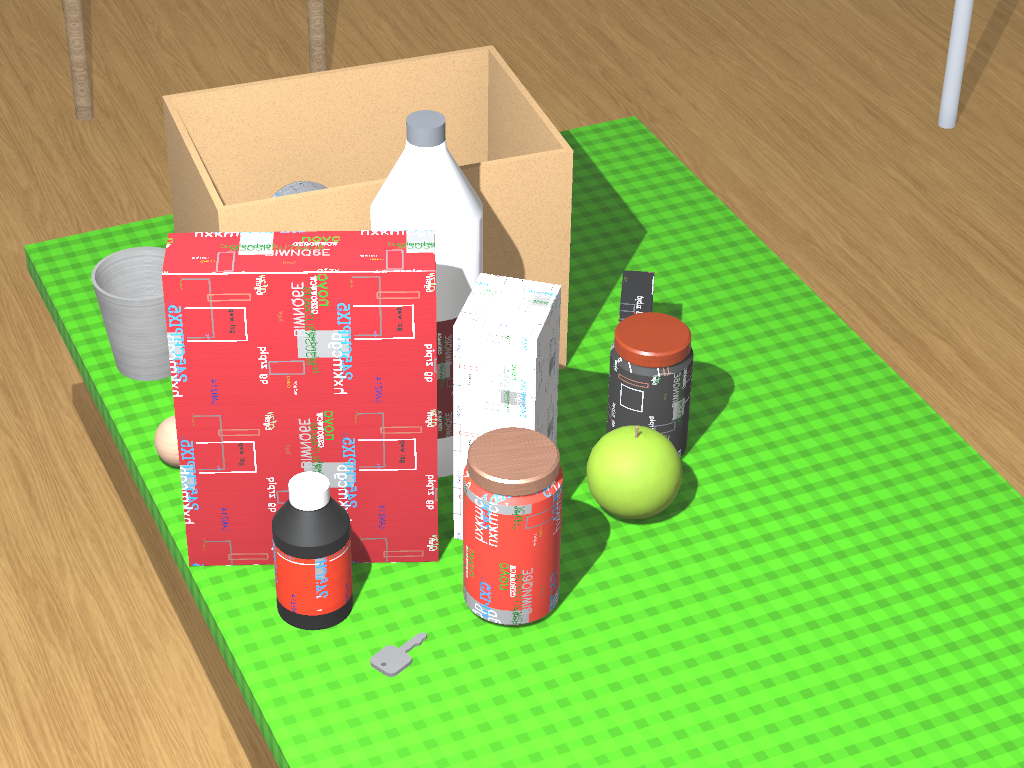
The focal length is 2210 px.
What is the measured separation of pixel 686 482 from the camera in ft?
5.970

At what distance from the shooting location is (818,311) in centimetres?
202.9

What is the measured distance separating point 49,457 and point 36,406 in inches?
4.54

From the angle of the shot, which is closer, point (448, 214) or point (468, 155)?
point (448, 214)

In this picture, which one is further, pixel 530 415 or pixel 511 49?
pixel 511 49

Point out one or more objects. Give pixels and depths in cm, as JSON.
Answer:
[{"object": "bottle", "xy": [312, 555], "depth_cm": 162.4}, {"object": "jar", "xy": [512, 525], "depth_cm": 161.0}]

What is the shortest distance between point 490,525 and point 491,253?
0.319m

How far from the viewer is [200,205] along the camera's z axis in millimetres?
1810

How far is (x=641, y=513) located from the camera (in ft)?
5.744

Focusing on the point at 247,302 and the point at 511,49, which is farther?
the point at 511,49

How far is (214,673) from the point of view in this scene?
2.499m

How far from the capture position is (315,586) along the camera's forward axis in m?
1.642

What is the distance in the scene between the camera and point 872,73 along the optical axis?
370.4cm

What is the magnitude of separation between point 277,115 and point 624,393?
1.338ft

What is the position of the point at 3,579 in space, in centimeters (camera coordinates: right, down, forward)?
(-60.5, 23.3, 262.6)

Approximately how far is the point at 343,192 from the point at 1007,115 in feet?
6.796

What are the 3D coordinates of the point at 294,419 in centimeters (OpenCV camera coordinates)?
(-16.2, 2.6, 164.6)

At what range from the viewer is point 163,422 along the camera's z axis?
5.949ft
